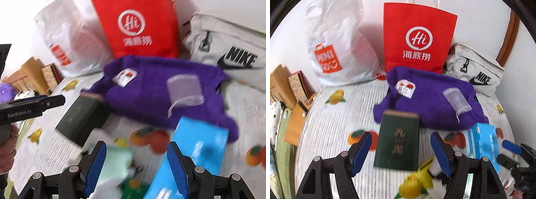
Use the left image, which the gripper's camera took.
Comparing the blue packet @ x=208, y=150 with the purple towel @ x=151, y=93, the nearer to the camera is the blue packet.
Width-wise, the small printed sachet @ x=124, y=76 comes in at 72mm.
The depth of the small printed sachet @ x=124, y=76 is 402mm.
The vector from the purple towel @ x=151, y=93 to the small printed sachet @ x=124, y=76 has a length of 118mm.
